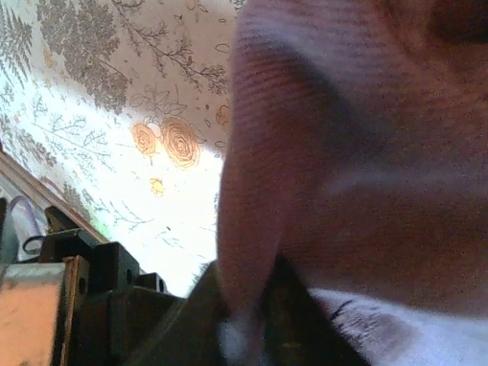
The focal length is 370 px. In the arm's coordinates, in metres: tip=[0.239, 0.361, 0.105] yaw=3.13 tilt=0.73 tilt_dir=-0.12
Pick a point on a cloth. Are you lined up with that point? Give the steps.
Cloth: pixel (384, 164)
Going straight down, the gripper lands at: (315, 219)
Offset right in the image: about 0.014 m
Offset up in the image: about 0.017 m
Image right, in the arm's axes = (cos(yaw), sin(yaw)) = (cos(3.13), sin(3.13)) = (-1.000, 0.012)
Image up, in the arm's axes = (-sin(yaw), cos(yaw)) = (-0.012, -1.000)
Move = offset right * image right + offset up * image up = 0.014 * (-1.000, 0.012) + 0.017 * (-0.012, -1.000) = (-0.014, -0.017) m
New position = tip + move = (0.239, 0.361) + (-0.014, -0.017) = (0.225, 0.344) m
Distance to move = sqrt((-0.014)^2 + (-0.017)^2) = 0.022 m
Lined up (within 0.02 m)? 0.022 >= 0.02, so no
